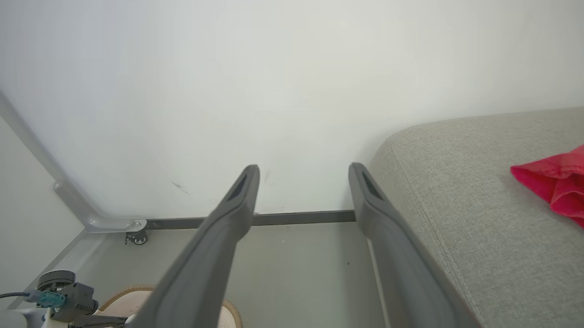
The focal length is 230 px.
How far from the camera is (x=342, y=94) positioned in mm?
425

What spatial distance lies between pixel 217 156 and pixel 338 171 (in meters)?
0.290

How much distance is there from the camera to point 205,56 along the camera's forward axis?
16.13 inches

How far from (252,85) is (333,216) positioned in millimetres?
407

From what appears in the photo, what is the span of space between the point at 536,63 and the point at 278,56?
1.434 ft

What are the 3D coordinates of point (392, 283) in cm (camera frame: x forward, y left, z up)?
(6.2, -2.8, -3.3)

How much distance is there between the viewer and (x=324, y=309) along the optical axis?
1.557ft

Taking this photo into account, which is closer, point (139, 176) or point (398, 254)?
point (398, 254)

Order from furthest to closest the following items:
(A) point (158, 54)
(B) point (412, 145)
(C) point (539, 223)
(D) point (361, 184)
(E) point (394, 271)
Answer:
(A) point (158, 54), (B) point (412, 145), (C) point (539, 223), (D) point (361, 184), (E) point (394, 271)

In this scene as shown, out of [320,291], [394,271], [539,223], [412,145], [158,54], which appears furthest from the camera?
[320,291]

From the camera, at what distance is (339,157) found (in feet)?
1.676

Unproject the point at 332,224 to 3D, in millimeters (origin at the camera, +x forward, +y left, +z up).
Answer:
(650, -117, -176)

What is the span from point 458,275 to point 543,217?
0.294ft

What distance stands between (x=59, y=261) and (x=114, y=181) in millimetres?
264

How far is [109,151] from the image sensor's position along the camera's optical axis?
563mm

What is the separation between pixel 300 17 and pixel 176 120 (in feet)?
1.085

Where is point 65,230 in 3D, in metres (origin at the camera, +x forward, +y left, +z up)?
(0.613, 0.641, -0.191)

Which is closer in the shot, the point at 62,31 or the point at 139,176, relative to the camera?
the point at 62,31

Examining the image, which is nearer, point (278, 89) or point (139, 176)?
point (278, 89)

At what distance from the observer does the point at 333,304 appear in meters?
0.481

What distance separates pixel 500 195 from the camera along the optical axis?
0.703ft

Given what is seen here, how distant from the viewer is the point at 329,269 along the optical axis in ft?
1.795

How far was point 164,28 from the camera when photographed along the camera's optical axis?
38.6 centimetres
